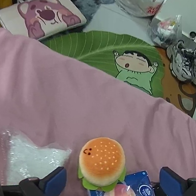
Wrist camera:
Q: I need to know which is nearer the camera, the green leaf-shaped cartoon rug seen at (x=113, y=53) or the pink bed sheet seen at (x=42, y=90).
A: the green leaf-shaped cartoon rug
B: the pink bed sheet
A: B
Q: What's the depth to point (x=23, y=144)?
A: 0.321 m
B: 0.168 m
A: B
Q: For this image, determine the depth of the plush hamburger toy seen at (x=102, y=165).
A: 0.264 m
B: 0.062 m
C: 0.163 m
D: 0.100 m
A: C
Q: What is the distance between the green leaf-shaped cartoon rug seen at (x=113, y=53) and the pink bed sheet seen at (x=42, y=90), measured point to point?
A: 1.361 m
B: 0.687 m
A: B
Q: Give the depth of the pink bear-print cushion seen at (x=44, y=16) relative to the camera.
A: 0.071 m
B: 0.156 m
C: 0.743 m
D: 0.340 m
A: C
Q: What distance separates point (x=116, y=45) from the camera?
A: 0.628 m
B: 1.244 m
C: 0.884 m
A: C
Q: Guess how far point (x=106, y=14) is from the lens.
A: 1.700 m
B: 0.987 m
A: B
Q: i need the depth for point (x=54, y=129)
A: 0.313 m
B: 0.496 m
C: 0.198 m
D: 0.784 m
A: C
